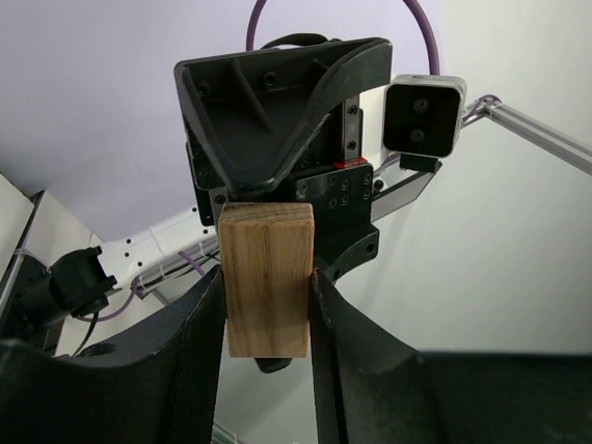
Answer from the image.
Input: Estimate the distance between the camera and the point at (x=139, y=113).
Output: 29.6in
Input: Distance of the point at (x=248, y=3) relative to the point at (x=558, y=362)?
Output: 30.9in
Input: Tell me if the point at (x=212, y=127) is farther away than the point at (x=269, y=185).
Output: yes
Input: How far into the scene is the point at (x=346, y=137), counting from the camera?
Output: 9.2in
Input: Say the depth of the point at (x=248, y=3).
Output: 27.7in
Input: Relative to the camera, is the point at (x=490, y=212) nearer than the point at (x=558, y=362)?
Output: no
